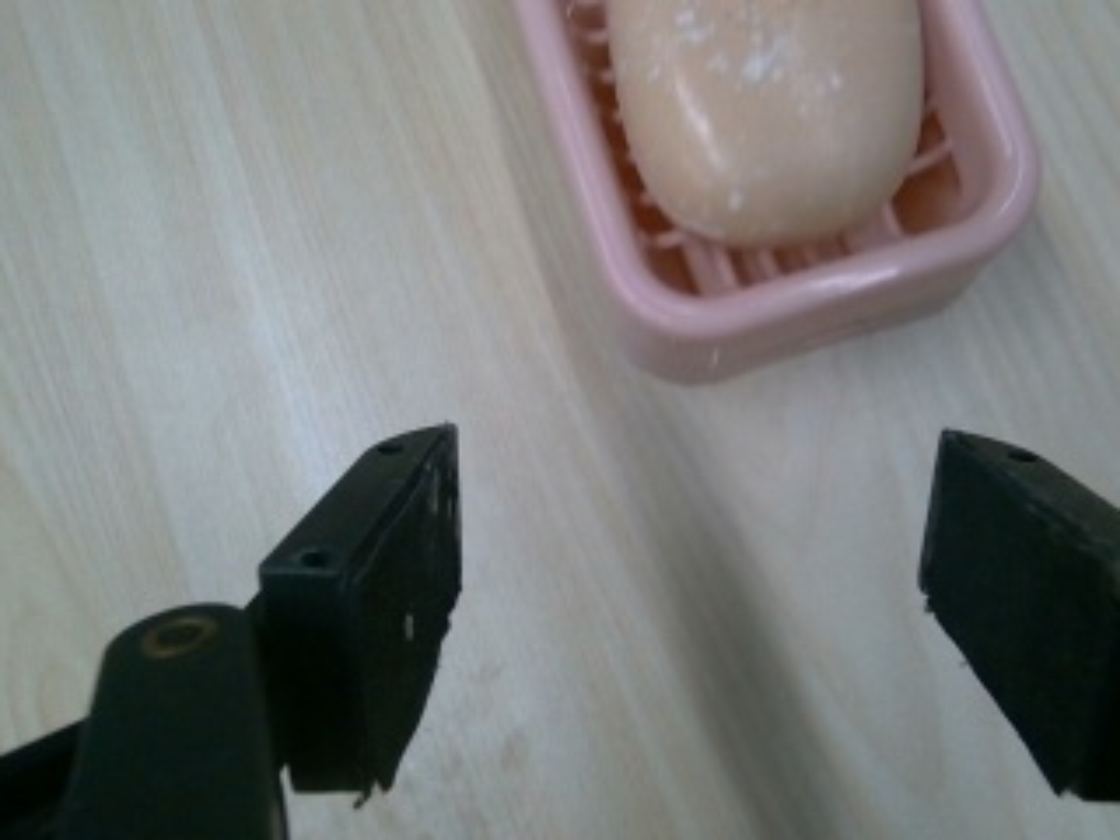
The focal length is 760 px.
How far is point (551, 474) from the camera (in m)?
0.168
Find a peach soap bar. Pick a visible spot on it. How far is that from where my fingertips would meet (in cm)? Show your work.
Where the fingertips would meet: pixel (678, 463), depth ~ 11.2 cm
Peach soap bar: pixel (768, 106), depth ~ 13.2 cm
Ahead = object depth - fingertip depth = 13.2 - 11.2 = 2.0 cm
Right of the fingertips ~ 1.7 cm
Down from the fingertips ~ -6.1 cm
Distance = sqrt(ahead**2 + right**2 + down**2) = sqrt(2.0**2 + 1.7**2 + (-6.1)**2) = 6.6 cm
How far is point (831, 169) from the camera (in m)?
0.133
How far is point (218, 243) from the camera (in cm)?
18.1
